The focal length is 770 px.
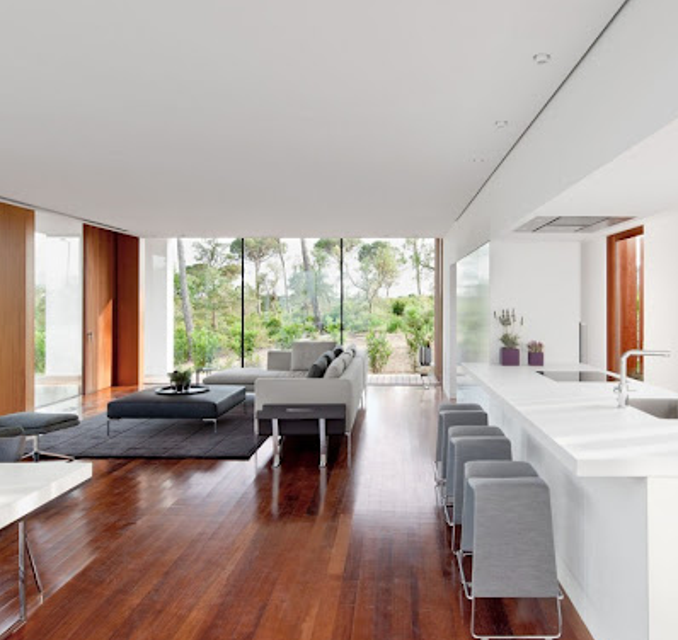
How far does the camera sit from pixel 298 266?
14.3m

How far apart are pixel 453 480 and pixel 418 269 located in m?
10.0

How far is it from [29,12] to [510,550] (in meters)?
2.91

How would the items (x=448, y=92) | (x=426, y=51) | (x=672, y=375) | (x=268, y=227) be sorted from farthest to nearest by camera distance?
(x=268, y=227) → (x=672, y=375) → (x=448, y=92) → (x=426, y=51)

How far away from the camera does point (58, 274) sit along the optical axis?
12.2 m

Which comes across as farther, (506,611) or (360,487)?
(360,487)

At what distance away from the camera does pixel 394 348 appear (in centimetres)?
1428

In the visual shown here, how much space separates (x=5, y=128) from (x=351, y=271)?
30.3ft

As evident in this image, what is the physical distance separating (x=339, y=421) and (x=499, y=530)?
4.10 m

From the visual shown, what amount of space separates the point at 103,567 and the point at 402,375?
10536 mm

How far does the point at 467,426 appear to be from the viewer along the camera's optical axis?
4.78 m

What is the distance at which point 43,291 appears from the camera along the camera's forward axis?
1197 centimetres

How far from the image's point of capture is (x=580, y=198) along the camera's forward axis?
4042mm

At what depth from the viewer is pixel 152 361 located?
14037mm

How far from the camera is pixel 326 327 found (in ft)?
46.3

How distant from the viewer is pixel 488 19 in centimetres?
318

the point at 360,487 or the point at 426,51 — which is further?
the point at 360,487

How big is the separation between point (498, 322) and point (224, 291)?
8878 millimetres

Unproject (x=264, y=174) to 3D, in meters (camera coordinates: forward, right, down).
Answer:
(6.88, -0.63, -1.26)

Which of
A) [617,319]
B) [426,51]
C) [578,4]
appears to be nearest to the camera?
[578,4]

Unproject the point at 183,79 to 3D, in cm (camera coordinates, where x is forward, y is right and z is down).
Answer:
(412, -79, -123)

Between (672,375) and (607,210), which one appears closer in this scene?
(607,210)

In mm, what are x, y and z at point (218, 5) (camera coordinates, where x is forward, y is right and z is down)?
(3132, -458, -1213)
